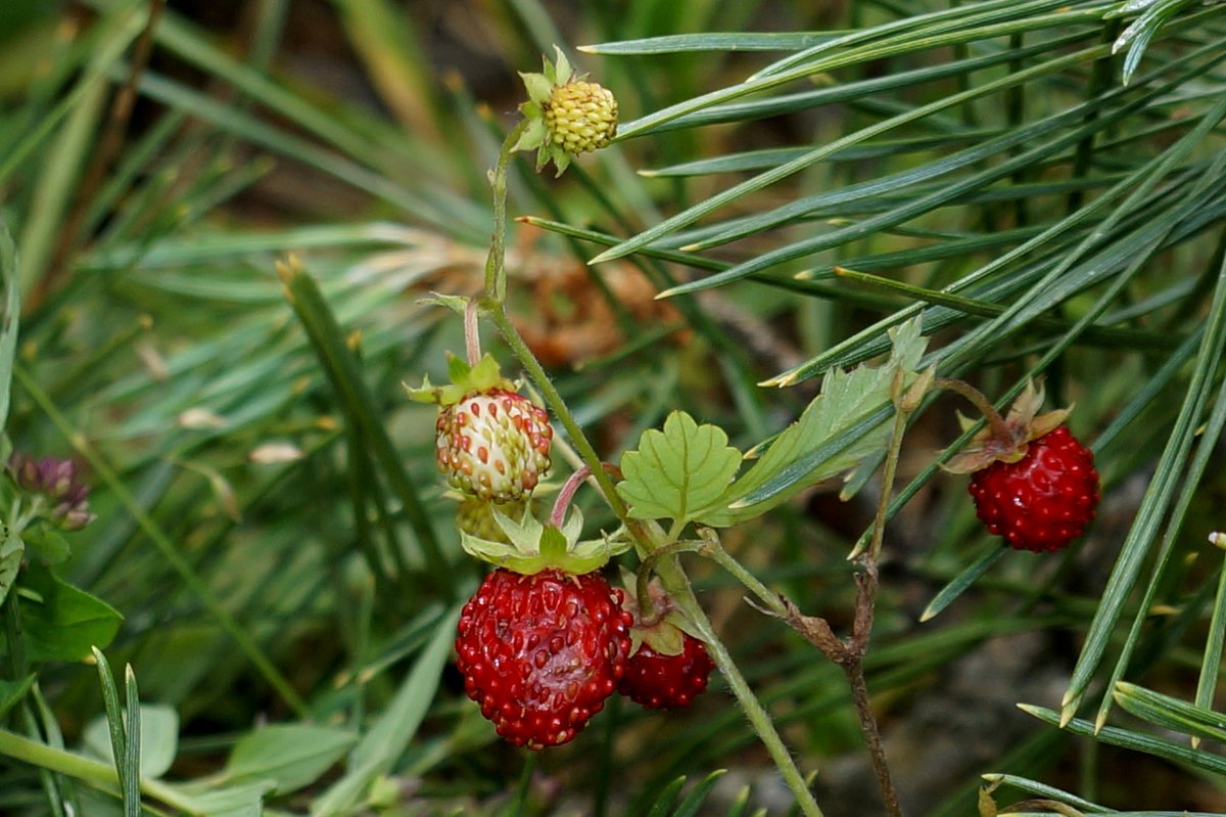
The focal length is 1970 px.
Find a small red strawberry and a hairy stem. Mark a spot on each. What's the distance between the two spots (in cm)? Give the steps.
Small red strawberry: pixel (541, 630), depth ≈ 16.1 cm
Hairy stem: pixel (501, 217), depth ≈ 15.9 cm
Gap across the image ≈ 3.4 cm
Depth gap = 16.1 - 15.9 = 0.2 cm
Distance = √(gap across the image² + depth gap²) = √(3.4² + 0.2²) = 3.4 cm
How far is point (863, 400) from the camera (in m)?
0.160
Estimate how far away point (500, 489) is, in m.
0.157
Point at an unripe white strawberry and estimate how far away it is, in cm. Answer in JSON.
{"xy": [486, 434], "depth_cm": 15.7}
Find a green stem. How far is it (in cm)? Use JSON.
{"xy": [664, 564], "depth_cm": 16.6}
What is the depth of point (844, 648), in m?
0.163
